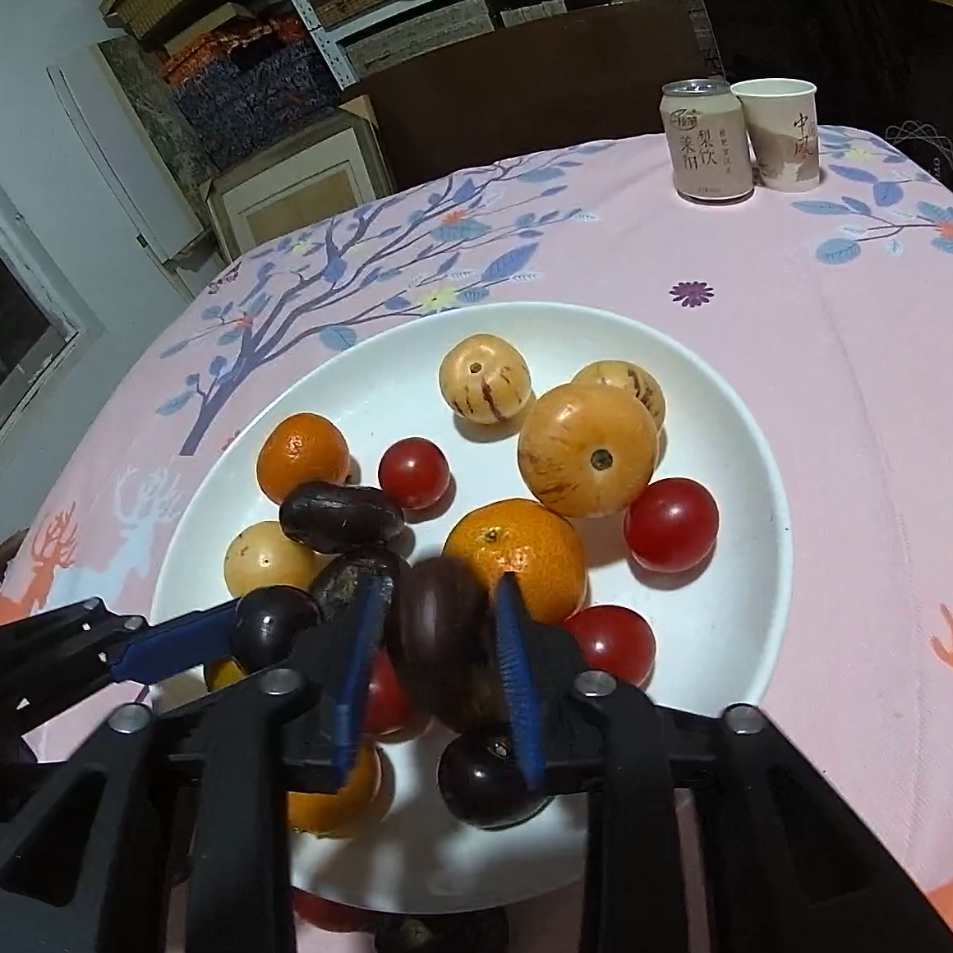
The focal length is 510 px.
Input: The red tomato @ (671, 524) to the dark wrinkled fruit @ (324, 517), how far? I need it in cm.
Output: ~12.0 centimeters.
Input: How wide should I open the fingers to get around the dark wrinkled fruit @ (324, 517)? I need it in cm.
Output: ~2.5 centimeters.
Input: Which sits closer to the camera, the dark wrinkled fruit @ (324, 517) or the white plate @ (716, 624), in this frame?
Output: The white plate.
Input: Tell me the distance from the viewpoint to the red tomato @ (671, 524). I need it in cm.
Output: ~14.2 centimeters.
